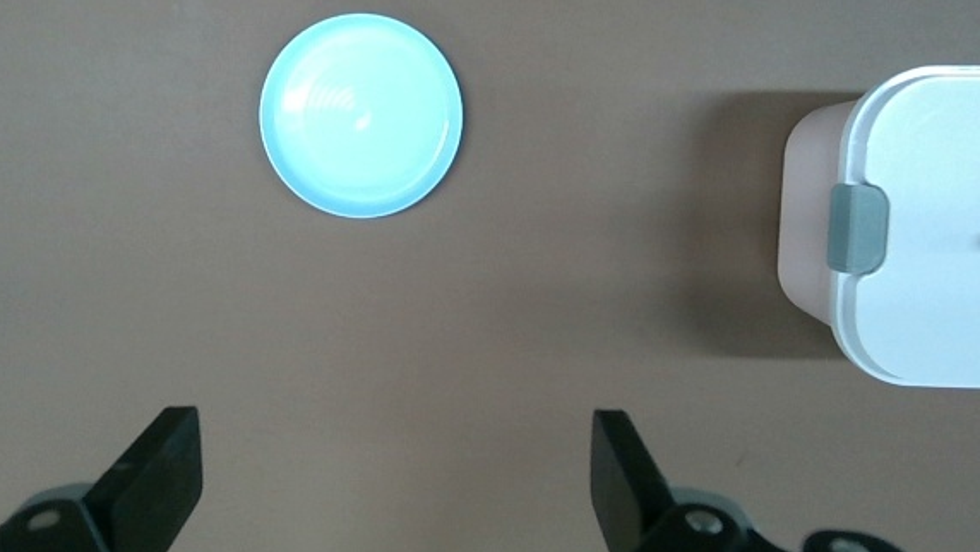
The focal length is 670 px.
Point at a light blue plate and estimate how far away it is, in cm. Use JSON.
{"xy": [362, 115], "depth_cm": 61.6}
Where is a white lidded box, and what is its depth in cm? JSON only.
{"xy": [912, 232], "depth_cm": 48.3}
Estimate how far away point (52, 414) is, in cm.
64.4
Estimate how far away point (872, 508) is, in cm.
66.1
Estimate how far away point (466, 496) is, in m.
0.66
